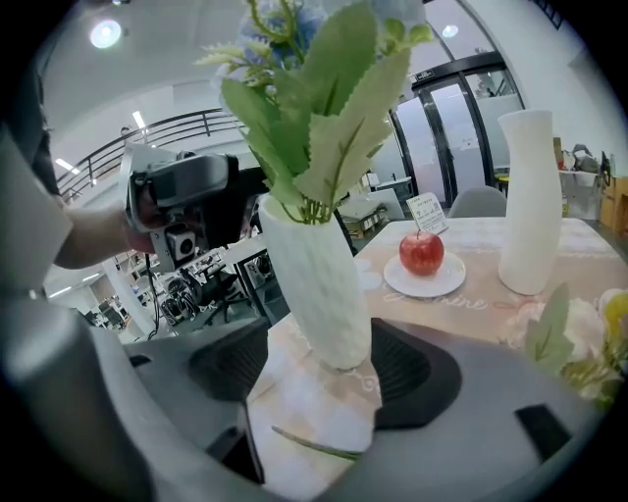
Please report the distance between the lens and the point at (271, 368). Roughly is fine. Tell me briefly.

The range from the camera to the point at (271, 368) is 7 inches.

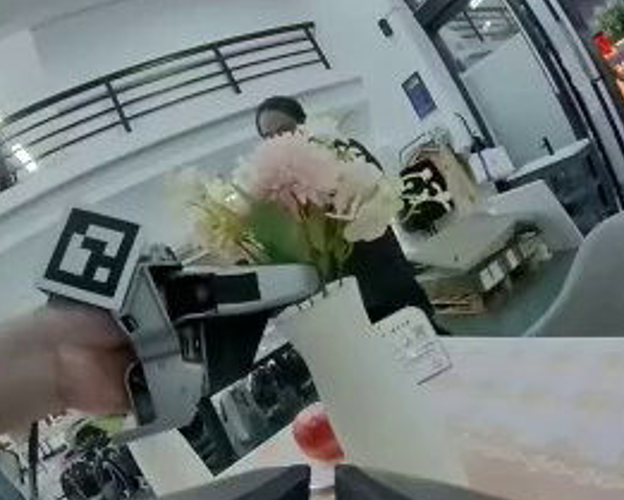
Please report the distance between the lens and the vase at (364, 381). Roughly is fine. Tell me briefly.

The range from the camera to the vase at (364, 381) is 11 inches.

